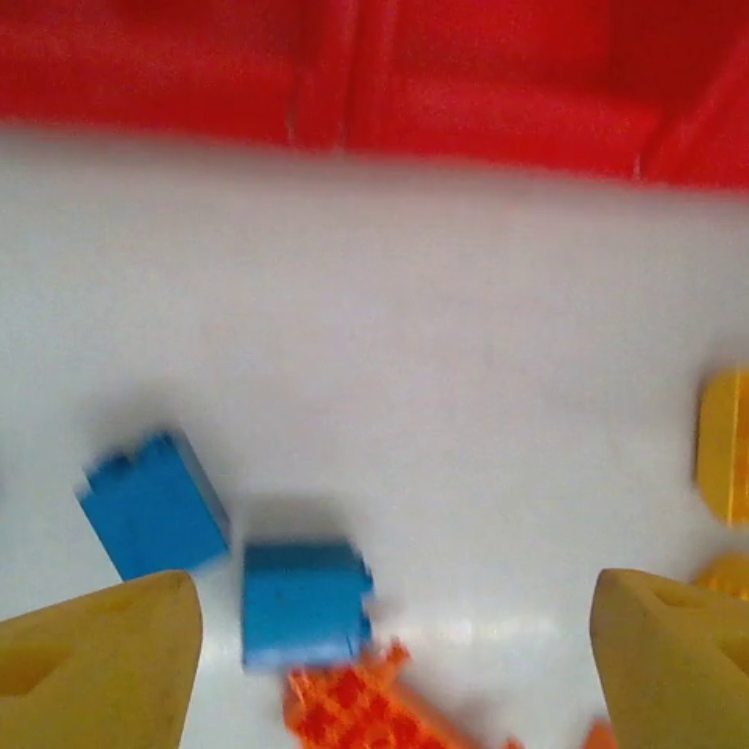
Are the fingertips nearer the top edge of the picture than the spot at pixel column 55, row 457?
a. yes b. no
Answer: b
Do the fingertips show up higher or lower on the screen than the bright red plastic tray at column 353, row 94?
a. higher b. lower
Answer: b
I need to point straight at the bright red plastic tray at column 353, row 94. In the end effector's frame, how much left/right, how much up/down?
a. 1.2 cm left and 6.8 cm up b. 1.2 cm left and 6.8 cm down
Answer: a
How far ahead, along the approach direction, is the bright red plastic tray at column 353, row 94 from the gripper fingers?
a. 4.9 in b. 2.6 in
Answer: a
